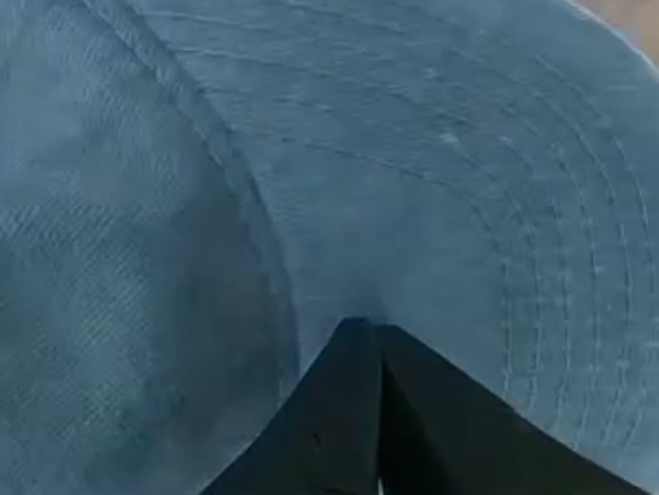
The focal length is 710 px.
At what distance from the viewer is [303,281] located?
0.419 feet

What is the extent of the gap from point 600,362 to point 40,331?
102 mm

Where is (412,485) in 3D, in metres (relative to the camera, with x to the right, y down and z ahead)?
(0.009, 0.026, 0.079)

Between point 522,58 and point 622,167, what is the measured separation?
25 mm

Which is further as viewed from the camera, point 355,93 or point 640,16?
point 640,16

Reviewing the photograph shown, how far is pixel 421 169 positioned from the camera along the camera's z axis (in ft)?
0.41

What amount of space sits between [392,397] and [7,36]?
0.10 metres

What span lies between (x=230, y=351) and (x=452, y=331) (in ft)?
0.13

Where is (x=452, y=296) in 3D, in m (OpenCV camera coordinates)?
(0.021, 0.008, 0.125)

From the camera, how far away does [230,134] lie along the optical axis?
12.5cm

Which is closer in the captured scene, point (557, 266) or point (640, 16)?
point (557, 266)

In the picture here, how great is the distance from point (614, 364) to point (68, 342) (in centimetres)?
9.8

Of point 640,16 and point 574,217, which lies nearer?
point 574,217

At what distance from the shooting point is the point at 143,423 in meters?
0.13

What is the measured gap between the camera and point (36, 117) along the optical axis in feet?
0.42

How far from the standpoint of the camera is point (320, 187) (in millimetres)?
125

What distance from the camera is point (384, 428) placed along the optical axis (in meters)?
0.09

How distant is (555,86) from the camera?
122 millimetres

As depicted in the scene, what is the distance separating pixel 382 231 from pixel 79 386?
0.210ft

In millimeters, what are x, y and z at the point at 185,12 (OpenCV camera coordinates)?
(-26, -42, 124)

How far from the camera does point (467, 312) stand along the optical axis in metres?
0.12
